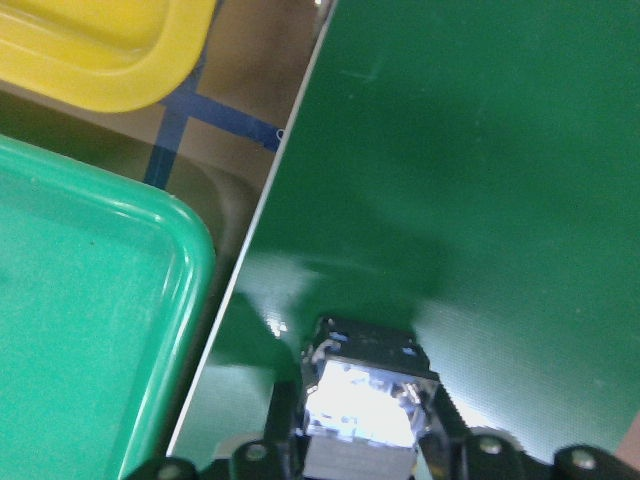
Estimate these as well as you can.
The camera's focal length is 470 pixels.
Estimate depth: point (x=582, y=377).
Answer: 15.9 cm
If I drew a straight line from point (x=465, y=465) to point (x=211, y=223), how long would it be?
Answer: 14.5 cm
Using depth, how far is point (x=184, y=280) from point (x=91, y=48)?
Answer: 9.7 cm
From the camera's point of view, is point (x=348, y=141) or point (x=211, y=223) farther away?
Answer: point (x=211, y=223)
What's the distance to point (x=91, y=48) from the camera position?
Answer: 17.9 cm
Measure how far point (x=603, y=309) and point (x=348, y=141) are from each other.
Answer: 10.2 cm
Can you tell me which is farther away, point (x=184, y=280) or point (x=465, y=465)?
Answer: point (x=184, y=280)
